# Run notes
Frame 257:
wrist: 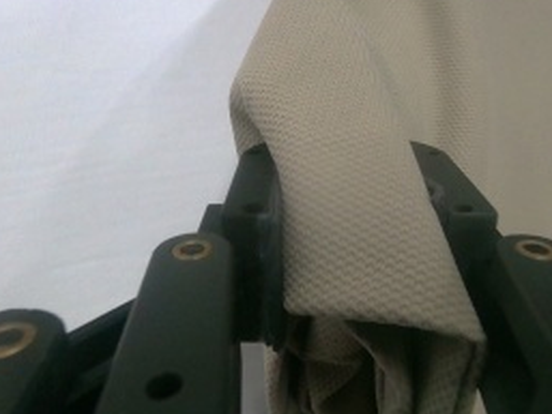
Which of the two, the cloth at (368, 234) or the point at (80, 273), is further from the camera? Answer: the point at (80, 273)
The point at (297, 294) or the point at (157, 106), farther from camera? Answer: the point at (157, 106)
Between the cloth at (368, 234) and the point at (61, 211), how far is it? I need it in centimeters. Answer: 9.3 centimeters
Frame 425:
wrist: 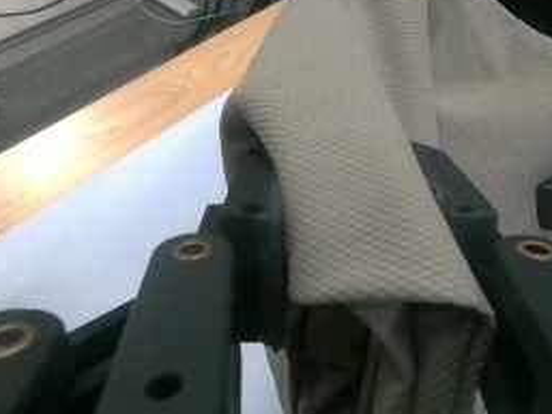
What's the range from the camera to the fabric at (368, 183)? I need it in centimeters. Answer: 8.0 centimeters
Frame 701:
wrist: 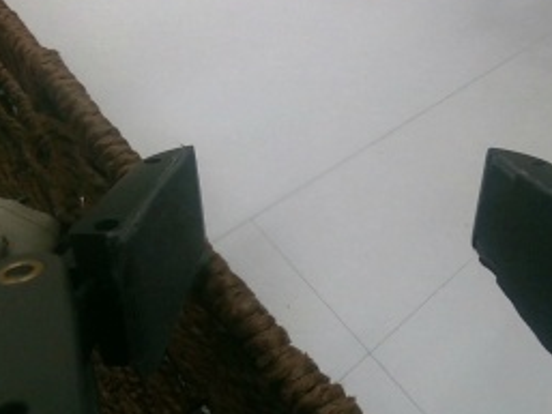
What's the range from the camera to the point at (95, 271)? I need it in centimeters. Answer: 7.8 centimeters
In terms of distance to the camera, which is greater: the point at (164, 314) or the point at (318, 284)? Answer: the point at (318, 284)
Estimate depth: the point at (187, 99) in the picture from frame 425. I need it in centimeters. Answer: 48.4 centimeters
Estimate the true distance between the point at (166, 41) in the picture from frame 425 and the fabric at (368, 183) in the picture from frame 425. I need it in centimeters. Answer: 179.7 centimeters
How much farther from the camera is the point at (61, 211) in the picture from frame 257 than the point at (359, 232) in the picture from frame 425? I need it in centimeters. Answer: 5.9 centimeters
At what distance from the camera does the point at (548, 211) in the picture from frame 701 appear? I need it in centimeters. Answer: 8.2 centimeters
